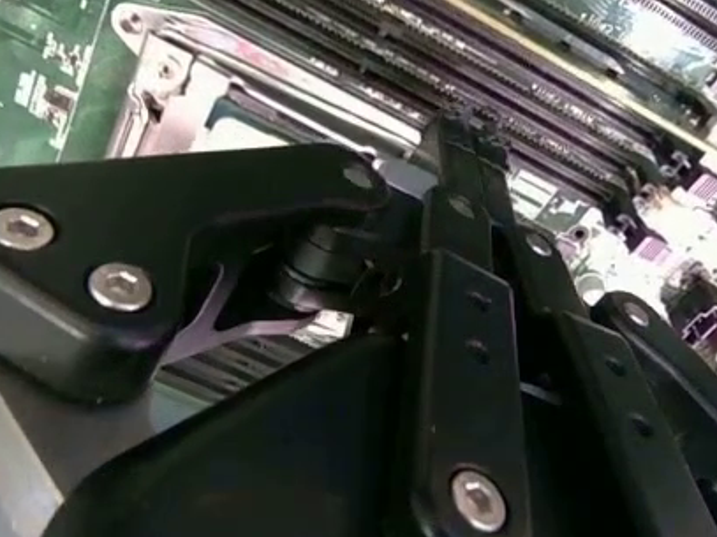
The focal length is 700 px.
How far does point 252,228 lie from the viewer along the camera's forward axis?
9.4 centimetres

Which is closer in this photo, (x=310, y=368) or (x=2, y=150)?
(x=310, y=368)

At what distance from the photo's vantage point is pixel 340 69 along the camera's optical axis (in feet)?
0.536

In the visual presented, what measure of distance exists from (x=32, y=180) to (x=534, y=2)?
114mm

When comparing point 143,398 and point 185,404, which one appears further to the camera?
point 185,404

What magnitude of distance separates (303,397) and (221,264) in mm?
28

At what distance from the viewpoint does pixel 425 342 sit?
0.080 metres

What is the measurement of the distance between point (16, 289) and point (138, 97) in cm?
11.5

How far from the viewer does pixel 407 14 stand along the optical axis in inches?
6.06

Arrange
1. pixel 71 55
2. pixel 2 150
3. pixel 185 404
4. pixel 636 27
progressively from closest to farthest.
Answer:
pixel 636 27
pixel 71 55
pixel 2 150
pixel 185 404

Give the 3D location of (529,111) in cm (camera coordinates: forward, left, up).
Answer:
(16.2, -4.1, 3.7)

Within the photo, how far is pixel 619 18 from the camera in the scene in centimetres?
14.9

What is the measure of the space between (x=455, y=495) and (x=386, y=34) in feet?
0.390

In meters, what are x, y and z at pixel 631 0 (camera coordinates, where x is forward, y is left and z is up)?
(0.146, -0.060, 0.059)

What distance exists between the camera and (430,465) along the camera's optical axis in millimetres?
65

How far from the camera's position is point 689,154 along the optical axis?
155 millimetres

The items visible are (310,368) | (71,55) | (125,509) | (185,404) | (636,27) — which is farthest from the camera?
(185,404)

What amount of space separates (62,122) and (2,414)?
133mm

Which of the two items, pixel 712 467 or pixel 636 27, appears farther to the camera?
pixel 636 27

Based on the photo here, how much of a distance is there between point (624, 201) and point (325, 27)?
8.4 cm

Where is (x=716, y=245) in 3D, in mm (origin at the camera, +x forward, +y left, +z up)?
(183, -97, 6)

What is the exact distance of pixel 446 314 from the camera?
85 mm

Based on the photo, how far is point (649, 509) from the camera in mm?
70
